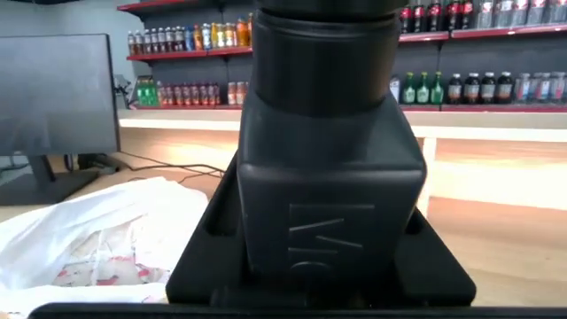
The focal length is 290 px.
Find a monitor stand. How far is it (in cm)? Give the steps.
Pixel: (42, 187)
Edges: (8, 181), (95, 178)
Span in pixels = √((95 − 8)² + (181 − 178)²) = 87 px
Actual span ≈ 22.9 cm
Distance from the camera = focal length × actual span ÷ span in pixels = 290 × 22.9 ÷ 87 = 76.3 cm
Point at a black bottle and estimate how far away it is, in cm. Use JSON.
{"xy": [489, 81], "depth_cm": 174.3}
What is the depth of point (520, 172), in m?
0.546
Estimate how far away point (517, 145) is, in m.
0.536
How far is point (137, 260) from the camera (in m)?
0.449
